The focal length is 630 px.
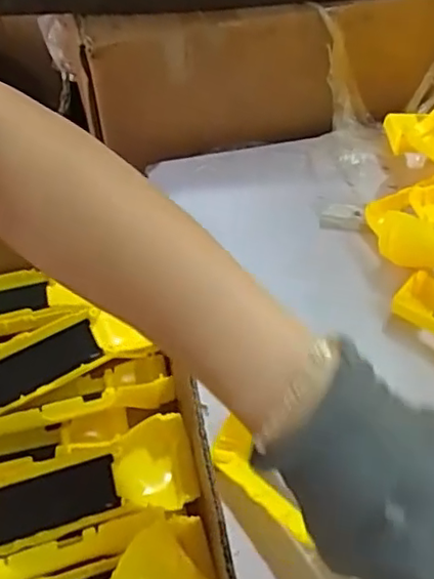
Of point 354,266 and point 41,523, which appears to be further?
point 354,266

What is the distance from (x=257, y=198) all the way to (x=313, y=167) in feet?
0.197

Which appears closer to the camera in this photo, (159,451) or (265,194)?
(159,451)

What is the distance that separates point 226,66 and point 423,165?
0.190 m

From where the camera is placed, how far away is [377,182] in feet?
1.752

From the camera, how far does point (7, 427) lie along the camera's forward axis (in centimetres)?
42.0

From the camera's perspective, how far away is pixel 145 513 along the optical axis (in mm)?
372

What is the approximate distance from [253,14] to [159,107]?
110 mm

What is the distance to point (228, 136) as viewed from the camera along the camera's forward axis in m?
0.551

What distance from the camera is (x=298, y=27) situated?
19.09 inches

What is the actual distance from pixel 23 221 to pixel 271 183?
0.287 meters

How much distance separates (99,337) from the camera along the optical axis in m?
0.459

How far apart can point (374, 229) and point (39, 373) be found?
0.274 meters

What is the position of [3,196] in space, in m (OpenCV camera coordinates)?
(-0.096, -0.044, 0.285)

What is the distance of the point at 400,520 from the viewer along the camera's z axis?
0.793 ft

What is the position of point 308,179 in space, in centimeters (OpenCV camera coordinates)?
(8.0, -9.7, 53.2)

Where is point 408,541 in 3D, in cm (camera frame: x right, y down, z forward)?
(7.2, 9.2, 24.5)

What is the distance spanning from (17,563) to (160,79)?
1.152 ft

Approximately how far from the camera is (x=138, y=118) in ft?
1.735

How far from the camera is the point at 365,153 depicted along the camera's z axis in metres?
0.544
